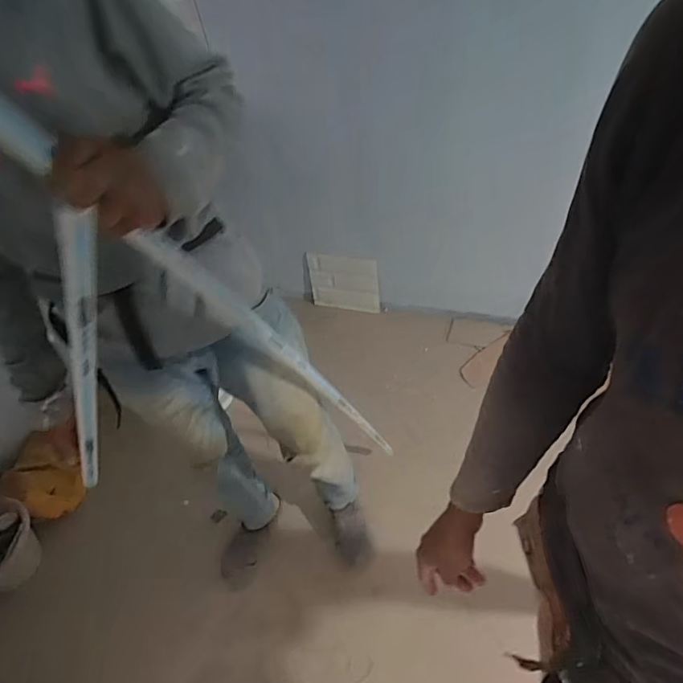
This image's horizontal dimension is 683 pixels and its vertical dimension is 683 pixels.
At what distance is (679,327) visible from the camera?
0.220 metres

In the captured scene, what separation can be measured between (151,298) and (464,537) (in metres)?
0.504

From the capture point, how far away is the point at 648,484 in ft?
0.888

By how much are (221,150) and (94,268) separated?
0.739 feet

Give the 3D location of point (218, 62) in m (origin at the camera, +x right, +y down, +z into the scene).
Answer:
(-0.137, -0.313, 0.559)

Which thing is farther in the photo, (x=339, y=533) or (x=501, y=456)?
(x=339, y=533)

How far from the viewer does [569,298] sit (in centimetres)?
35.8

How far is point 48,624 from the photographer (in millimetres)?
1426

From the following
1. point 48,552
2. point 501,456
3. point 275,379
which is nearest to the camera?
point 501,456

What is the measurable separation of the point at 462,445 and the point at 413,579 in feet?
1.396

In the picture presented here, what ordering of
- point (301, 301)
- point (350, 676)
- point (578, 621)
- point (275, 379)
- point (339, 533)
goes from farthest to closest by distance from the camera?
1. point (301, 301)
2. point (339, 533)
3. point (350, 676)
4. point (275, 379)
5. point (578, 621)

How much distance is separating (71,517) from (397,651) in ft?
3.298

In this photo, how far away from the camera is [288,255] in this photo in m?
1.811

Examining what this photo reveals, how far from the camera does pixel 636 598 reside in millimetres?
325

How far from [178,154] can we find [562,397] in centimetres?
45.9

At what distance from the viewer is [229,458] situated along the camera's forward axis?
3.834 ft

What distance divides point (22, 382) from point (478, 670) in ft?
3.645

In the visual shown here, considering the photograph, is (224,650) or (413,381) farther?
(413,381)

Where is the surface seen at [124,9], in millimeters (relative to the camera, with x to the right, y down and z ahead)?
(-202, -310, 465)

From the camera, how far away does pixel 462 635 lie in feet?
3.855

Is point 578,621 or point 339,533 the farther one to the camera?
point 339,533

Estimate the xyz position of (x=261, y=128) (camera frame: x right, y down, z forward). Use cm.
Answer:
(-17.4, -46.3, 108.5)

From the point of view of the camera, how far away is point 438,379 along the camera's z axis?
165.1 cm
